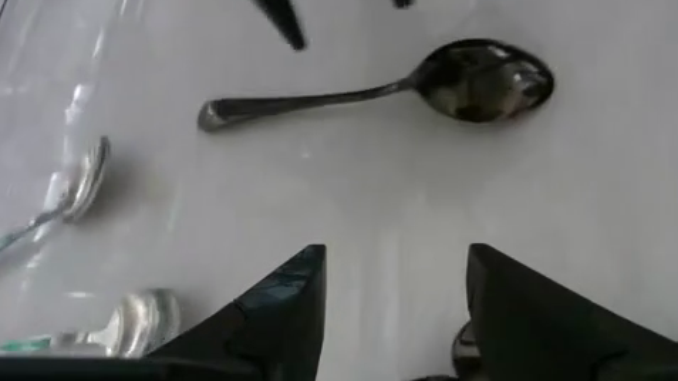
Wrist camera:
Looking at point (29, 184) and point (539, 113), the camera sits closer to point (539, 113).
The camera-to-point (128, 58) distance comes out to 287 mm.
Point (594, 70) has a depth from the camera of 184 mm.
